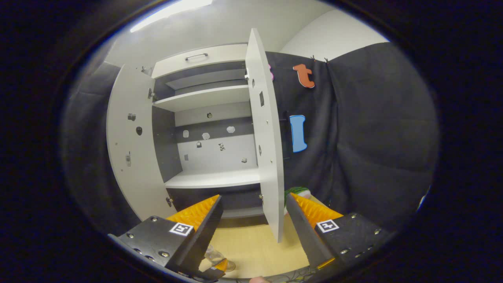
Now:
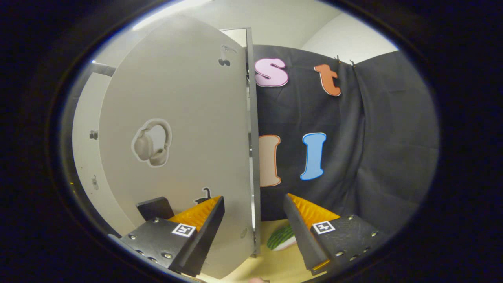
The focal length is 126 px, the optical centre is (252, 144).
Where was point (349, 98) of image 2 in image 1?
[322, 88]
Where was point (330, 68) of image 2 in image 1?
[306, 67]
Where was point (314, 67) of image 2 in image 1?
[293, 67]
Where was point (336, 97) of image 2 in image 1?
[311, 89]
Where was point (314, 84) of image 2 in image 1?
[293, 80]
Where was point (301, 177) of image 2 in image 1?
[291, 149]
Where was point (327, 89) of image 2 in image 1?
[303, 83]
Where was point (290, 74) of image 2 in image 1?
[275, 74]
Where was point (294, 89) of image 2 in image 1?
[278, 85]
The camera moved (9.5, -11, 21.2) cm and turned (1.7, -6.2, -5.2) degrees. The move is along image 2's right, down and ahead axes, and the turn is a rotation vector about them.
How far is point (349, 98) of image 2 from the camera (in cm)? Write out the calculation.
Match in image 1: (322, 88)
Lens distortion: too large to triangulate
Depth ≈ 63.3 cm
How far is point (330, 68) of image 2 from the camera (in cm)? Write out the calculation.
Match in image 1: (306, 67)
Lens distortion: too large to triangulate
Depth ≈ 62.9 cm
